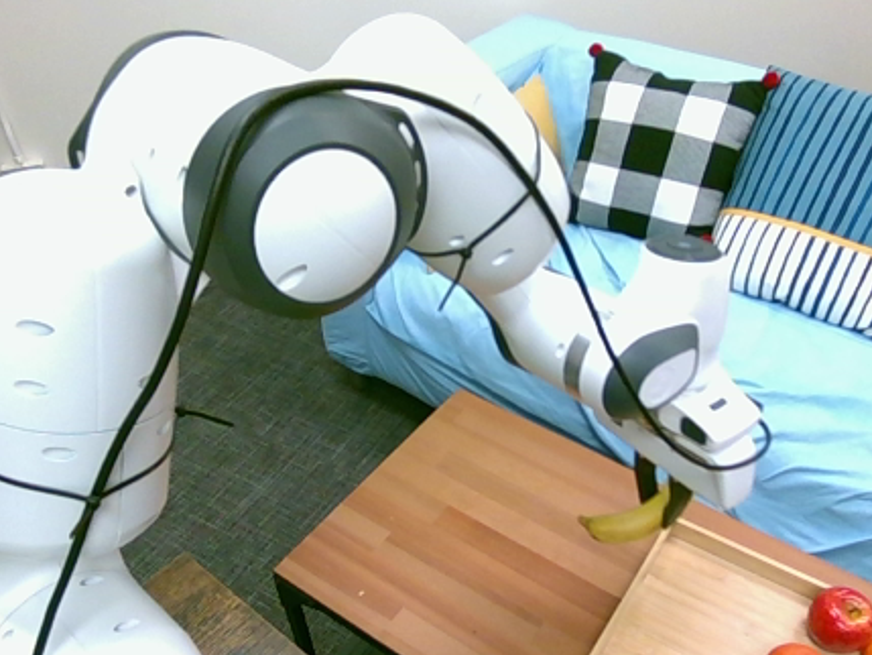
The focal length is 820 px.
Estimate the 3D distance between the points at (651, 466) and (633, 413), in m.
0.215
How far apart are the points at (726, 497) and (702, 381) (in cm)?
12.0
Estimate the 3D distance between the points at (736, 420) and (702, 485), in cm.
8.8
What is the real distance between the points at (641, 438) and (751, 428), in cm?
13.6
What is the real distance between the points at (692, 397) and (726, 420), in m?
0.038
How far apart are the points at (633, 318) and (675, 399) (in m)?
0.085
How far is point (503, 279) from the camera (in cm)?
53.6
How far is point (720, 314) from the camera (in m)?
0.735
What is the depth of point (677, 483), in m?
0.882
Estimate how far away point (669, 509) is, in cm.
91.9
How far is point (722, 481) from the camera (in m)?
0.796
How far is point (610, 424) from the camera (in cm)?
93.0
